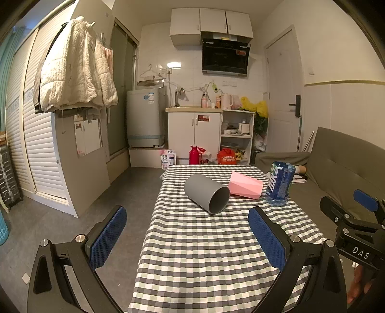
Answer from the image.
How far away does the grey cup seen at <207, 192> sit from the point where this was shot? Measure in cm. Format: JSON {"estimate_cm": 32}
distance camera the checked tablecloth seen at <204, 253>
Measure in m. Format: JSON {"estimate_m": 0.22}
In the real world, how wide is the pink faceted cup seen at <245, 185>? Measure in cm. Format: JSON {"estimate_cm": 6}
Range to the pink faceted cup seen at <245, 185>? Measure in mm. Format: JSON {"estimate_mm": 373}
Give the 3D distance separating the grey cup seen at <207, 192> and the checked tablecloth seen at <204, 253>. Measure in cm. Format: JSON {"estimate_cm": 13}
